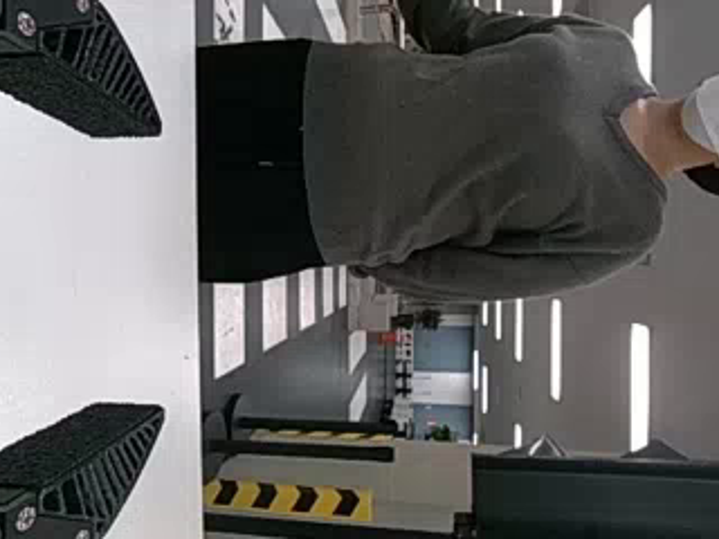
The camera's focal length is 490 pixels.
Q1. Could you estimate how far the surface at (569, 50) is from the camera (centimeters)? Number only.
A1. 74.9

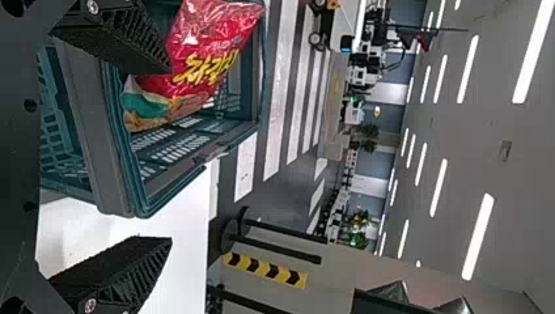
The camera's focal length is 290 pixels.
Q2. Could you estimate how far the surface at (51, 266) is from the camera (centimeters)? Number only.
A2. 34.5

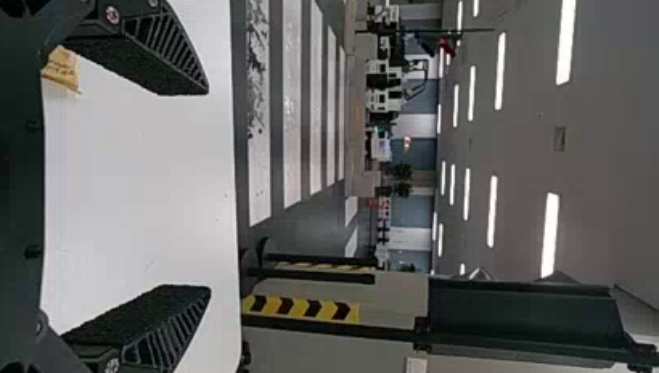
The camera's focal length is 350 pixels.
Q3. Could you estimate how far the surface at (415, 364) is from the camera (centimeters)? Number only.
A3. 218.5

